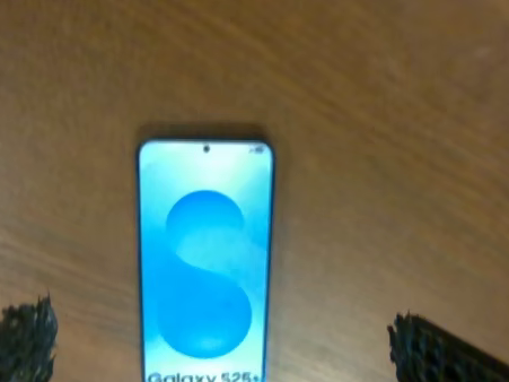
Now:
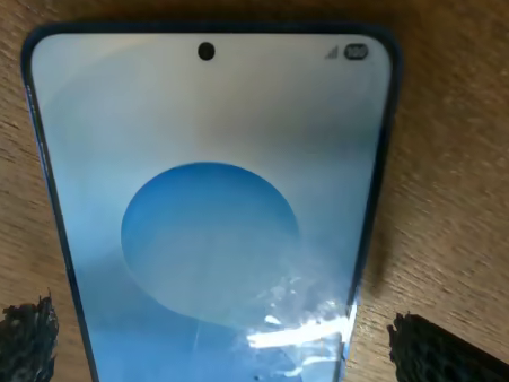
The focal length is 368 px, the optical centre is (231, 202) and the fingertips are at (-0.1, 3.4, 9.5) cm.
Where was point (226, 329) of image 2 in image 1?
[213, 277]
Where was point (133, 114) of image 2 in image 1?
[178, 174]
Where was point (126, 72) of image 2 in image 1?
[177, 158]
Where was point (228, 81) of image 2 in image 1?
[214, 160]
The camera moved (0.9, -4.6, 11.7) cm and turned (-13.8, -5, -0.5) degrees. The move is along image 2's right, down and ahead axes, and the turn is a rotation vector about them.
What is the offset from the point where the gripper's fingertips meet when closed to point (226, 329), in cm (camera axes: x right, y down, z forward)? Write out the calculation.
Same point in image 1: (213, 277)
Lens distortion: small
With the camera's turn undone = (213, 277) rotated by (13.8, 5, 0.5) degrees = (245, 187)
Disparity in y = 187 - 329 = -142 px
Pixels from centre = 187 - 202 = -15 px
Depth = (focal length · move down - pixels from centre · move ahead) / disparity = (368 · (-4.6) - (-15) · 11.7) / (-142) = (-1692.8 - (-175.5)) / (-142) = -1517.3 / (-142) = 10.7 cm
Right of the camera = (x - centre x) · depth / focal length = (226 - 231) · 10.7 / 368 = -0.1 cm
Down from the camera = (y - centre y) · depth / focal length = (329 - 202) · 10.7 / 368 = 3.7 cm
From the fingertips = (right, down, depth) - fingertips = (-0.1, 3.7, 10.7) - (-0.1, 3.4, 9.5) = (0.0, 0.3, 1.2) cm
Between the fingers? maybe
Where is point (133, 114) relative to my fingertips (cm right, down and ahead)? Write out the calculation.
Same point in image 1: (178, 174)
Lens distortion: small
With the camera's turn undone = (178, 174) rotated by (13.8, 5, 0.5) degrees = (209, 82)
Disparity in x = 209 - 133 = 76 px
Pixels from centre = 209 - 231 = -22 px
Depth = (focal length · move right - pixels from centre · move ahead) / disparity = (368 · 0.9 - (-22) · 11.7) / 76 = (331.2 - (-257.4)) / 76 = 588.6 / 76 = 7.7 cm
Right of the camera = (x - centre x) · depth / focal length = (133 - 231) · 7.7 / 368 = -2.1 cm
Down from the camera = (y - centre y) · depth / focal length = (114 - 202) · 7.7 / 368 = -1.8 cm
From the fingertips = (right, down, depth) - fingertips = (-2.1, -1.8, 7.7) - (-0.1, 3.4, 9.5) = (-2.0, -5.2, -1.8) cm
Between the fingers? no
